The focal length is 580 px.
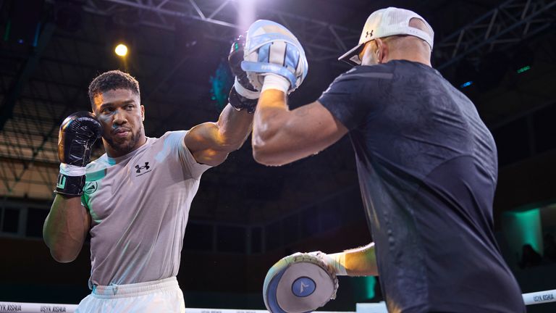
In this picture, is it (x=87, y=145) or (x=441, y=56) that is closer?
(x=87, y=145)

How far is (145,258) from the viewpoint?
2.36 metres

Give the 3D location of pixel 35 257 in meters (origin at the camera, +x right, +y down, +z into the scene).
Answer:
(-6.42, 2.67, 15.31)

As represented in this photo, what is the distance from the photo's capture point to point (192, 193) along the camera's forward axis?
257 cm

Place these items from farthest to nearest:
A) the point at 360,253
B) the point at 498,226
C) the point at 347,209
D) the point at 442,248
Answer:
the point at 347,209 > the point at 498,226 > the point at 360,253 > the point at 442,248

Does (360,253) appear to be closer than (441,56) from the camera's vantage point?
Yes

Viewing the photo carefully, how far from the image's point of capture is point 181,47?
8875 mm

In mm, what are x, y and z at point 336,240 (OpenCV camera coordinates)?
(1624, 2350, 16141)

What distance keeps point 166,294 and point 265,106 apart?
1.05m

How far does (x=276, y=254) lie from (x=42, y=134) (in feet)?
24.9

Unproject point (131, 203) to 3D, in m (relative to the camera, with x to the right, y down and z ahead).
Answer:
(-0.62, 0.20, 2.45)

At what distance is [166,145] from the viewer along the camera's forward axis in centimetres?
256

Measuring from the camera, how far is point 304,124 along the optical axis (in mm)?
1568

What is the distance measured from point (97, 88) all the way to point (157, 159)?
19.9 inches

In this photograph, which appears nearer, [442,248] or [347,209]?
[442,248]

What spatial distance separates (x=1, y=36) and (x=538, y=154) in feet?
35.2

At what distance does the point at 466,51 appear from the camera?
9266mm

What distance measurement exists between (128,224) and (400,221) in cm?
131

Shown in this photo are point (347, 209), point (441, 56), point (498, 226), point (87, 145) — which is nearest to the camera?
point (87, 145)

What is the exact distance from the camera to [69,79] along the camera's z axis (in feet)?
43.5

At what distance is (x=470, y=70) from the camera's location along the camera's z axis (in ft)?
30.8

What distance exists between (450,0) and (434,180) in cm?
938

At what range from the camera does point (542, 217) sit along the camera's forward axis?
479 inches
